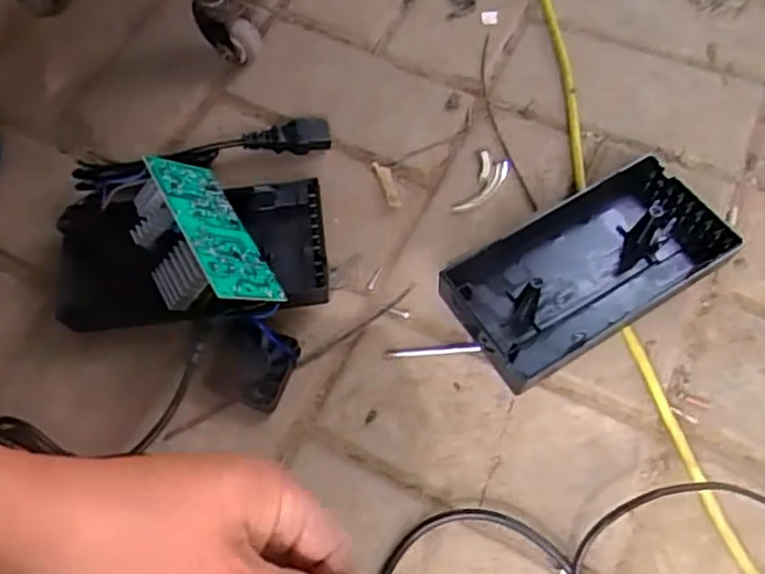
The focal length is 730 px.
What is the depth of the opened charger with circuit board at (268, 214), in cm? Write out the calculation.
Opposite edges: (58, 266), (325, 244)
Physical size ≈ 18.1 cm
Apparent size = sqrt((325 - 58)^2 + (266 - 244)^2) = 268 px
Distance = focal length * physical size / apparent size = 730 * 18.1 / 268 = 49.3 cm
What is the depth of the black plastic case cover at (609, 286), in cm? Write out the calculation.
Opposite edges: (472, 340), (698, 196)
Physical size ≈ 17.7 cm
Apparent size = sqrt((698 - 472)^2 + (340 - 196)^2) = 268 px
Distance = focal length * physical size / apparent size = 730 * 17.7 / 268 = 48.2 cm
